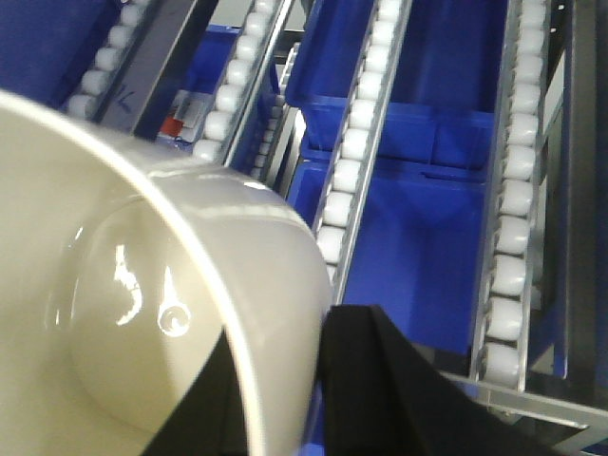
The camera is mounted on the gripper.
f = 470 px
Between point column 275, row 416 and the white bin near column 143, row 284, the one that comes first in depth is point column 275, row 416.
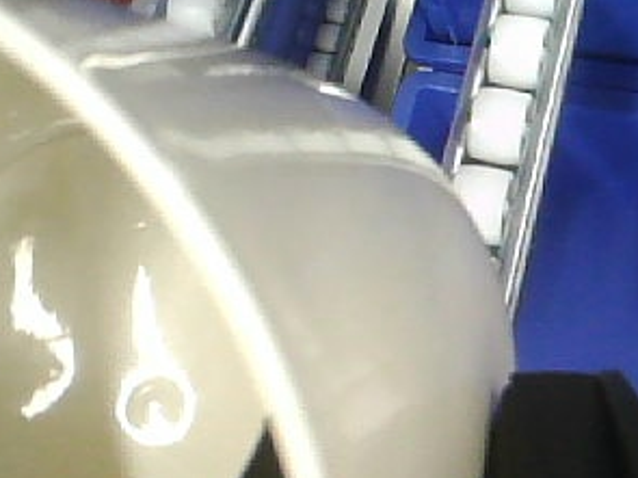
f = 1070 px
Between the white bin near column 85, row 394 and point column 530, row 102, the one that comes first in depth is the white bin near column 85, row 394.
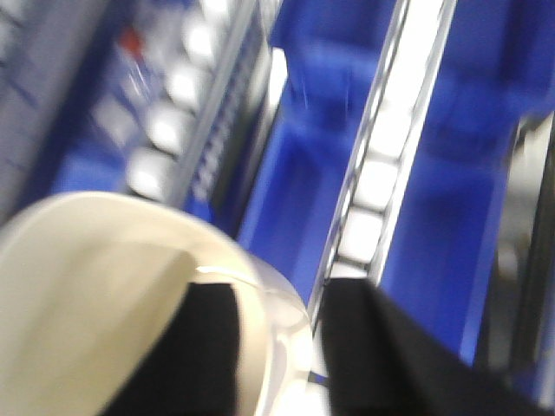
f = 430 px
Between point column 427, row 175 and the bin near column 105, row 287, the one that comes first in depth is the bin near column 105, row 287.
